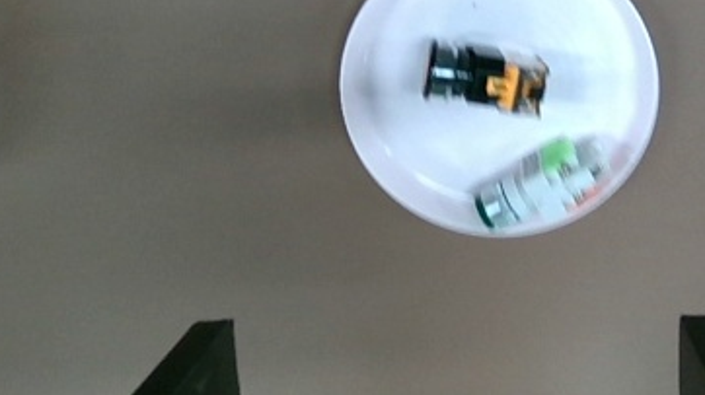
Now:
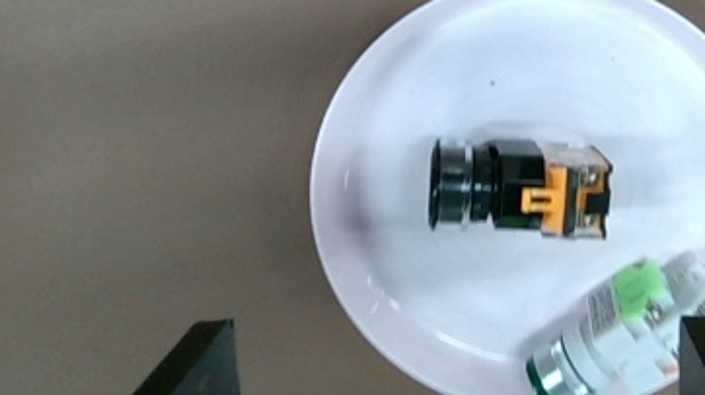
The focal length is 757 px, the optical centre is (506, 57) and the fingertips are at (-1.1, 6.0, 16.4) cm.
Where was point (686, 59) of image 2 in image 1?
[608, 5]
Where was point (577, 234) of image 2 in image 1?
[521, 113]
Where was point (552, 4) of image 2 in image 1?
out of view
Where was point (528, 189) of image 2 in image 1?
[492, 78]
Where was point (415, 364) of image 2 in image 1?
[398, 192]
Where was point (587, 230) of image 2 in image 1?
[528, 111]
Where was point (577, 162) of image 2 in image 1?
[526, 65]
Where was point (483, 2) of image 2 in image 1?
out of view
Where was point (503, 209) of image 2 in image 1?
[474, 90]
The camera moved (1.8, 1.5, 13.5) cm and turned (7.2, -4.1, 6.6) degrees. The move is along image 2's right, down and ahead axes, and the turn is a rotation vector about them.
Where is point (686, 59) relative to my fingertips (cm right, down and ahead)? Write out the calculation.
Same point in image 1: (608, 5)
Lens distortion: small
With the camera's turn undone = (608, 5) rotated by (-7.2, 4.1, -6.6) degrees = (662, 85)
Disparity in y = 85 − 59 = 26 px
Pixels from centre = 85 − 57 = 28 px
Depth = (focal length × move down − pixels from centre × move ahead) / disparity = (757 × 1.5 − 28 × 13.5) / 26 = (1135.5 − 378) / 26 = 757.5 / 26 = 29.1 cm
Right of the camera = (x − centre x) × depth / focal length = (686 − 506) × 29.1 / 757 = 6.9 cm
Down from the camera = (y − centre y) × depth / focal length = (59 − 57) × 29.1 / 757 = 0.1 cm
Offset = (right, down, depth) − fingertips = (6.9, 0.1, 29.1) − (-1.1, 6.0, 16.4) = (8.0, -5.9, 12.7) cm
Between the fingers? no
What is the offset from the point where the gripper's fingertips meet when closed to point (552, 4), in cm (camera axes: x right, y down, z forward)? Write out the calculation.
Same point in image 1: out of view, so can't triangulate
Depth ≈ 29.4 cm
Right of the camera = (x − centre x) × depth / focal length = (552 − 506) × 29.4 / 757 = 1.8 cm
Down from the camera = (y − centre y) × depth / focal length = (4 − 57) × 29.4 / 757 = -2.1 cm
Offset = (right, down, depth) − fingertips = (1.8, -2.1, 29.4) − (-1.1, 6.0, 16.4) = (2.9, -8.1, 13.0) cm
Between the fingers? no
